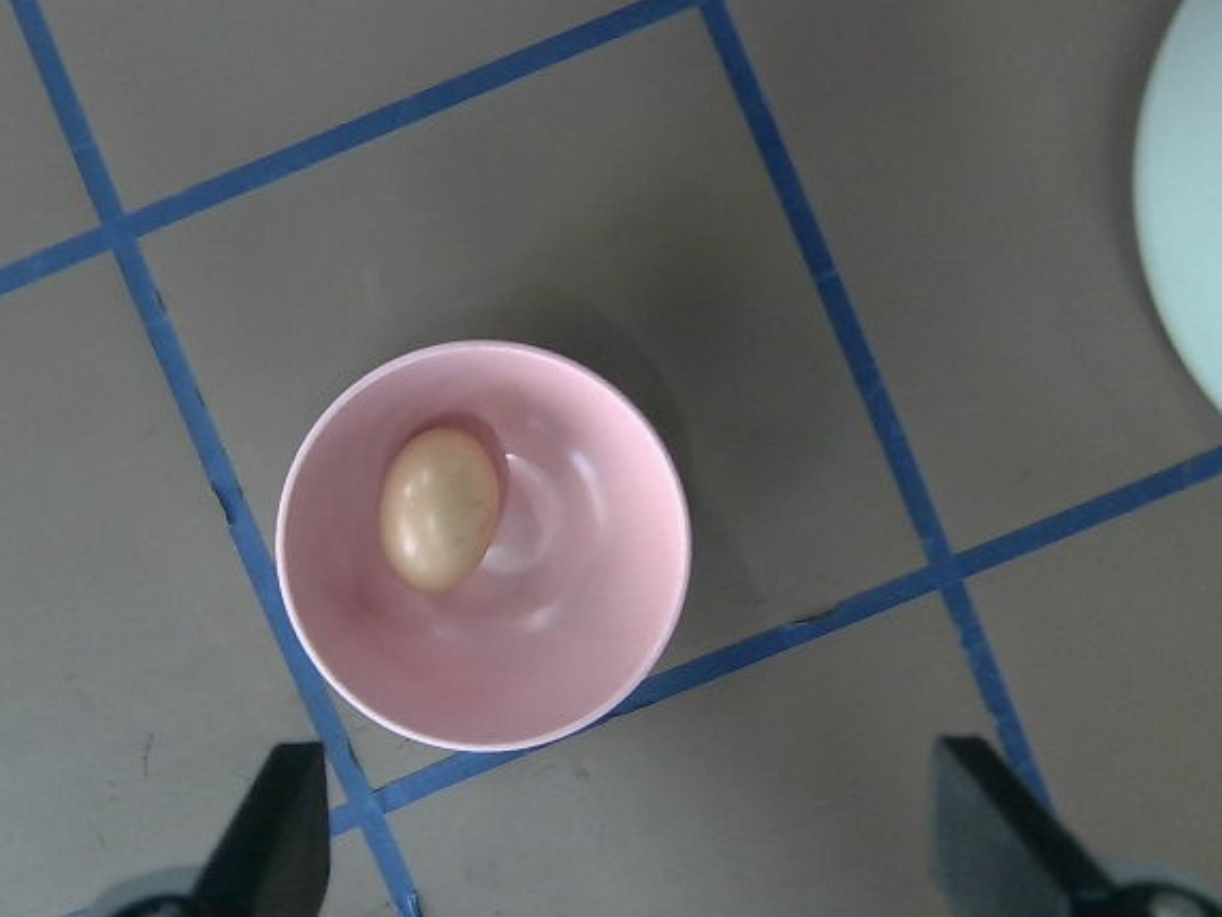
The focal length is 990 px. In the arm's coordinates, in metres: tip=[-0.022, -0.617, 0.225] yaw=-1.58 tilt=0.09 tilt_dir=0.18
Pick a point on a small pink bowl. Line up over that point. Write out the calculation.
Small pink bowl: at (583, 630)
Where the gripper would land: (589, 557)
Error right in the image ≈ -0.003 m
Error up in the image ≈ -0.025 m
Image right, in the arm's axes = (cos(yaw), sin(yaw)) = (cos(-1.58), sin(-1.58)) = (-0.009, -1.000)
Image up, in the arm's axes = (-sin(yaw), cos(yaw)) = (1.000, -0.009)
Move = error right × image right + error up × image up = -0.003 × (-0.009, -1.000) + (-0.025) × (1.000, -0.009) = (-0.025, 0.003) m
New position = tip + move = (-0.022, -0.617) + (-0.025, 0.003) = (-0.047, -0.614) m
Length of the move = √((-0.025)² + 0.003²) = 0.025 m
Already lined up (within 0.02 m)? 0.025 ≥ 0.02, so no
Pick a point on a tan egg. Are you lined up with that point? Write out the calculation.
Tan egg: at (442, 506)
Where the gripper would land: (589, 557)
Error right in the image ≈ -0.052 m
Error up in the image ≈ 0.021 m
Image right, in the arm's axes = (cos(yaw), sin(yaw)) = (cos(-1.58), sin(-1.58)) = (-0.009, -1.000)
Image up, in the arm's axes = (-sin(yaw), cos(yaw)) = (1.000, -0.009)
Move = error right × image right + error up × image up = -0.052 × (-0.009, -1.000) + 0.021 × (1.000, -0.009) = (0.021, 0.052) m
New position = tip + move = (-0.022, -0.617) + (0.021, 0.052) = (-0.001, -0.565) m
Length of the move = √(0.021² + 0.052²) = 0.056 m
Lined up (within 0.02 m)? 0.056 ≥ 0.02, so no
